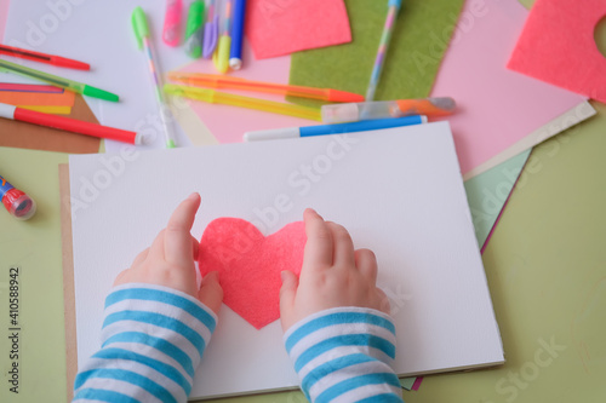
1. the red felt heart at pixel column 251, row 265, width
7.1 cm
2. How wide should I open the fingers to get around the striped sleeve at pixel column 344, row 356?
6.9 cm
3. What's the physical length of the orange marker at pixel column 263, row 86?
13.4 cm
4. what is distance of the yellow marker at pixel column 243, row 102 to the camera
54.5 cm
